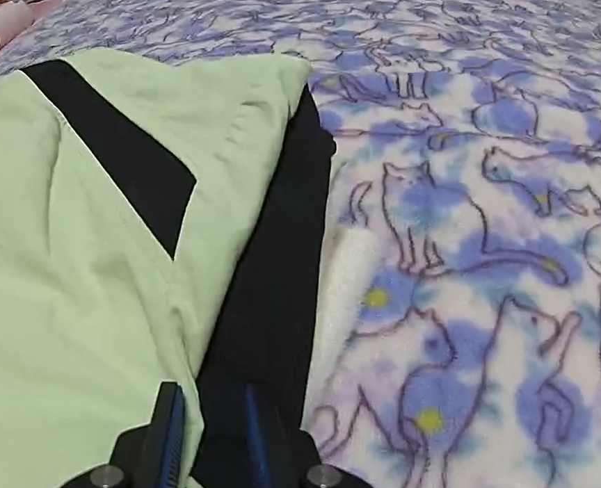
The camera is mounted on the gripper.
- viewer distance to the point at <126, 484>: 67 millimetres
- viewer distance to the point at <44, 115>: 216 millimetres
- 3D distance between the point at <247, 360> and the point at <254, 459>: 40 millimetres
